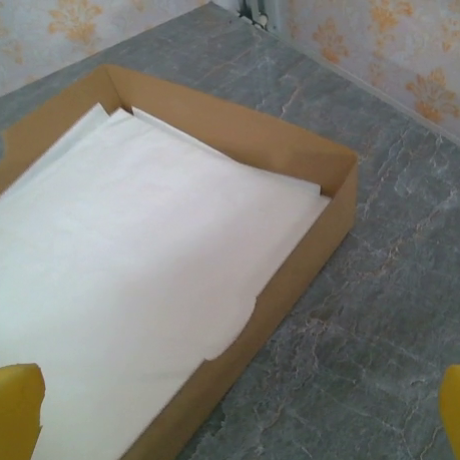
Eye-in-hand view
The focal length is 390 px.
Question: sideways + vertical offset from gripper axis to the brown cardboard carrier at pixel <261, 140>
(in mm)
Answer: The alignment correction needed for the brown cardboard carrier at pixel <261, 140> in the gripper's own frame is 11 millimetres to the right and 22 millimetres up.

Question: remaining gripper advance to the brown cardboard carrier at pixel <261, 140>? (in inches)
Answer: Still 6.6 inches.

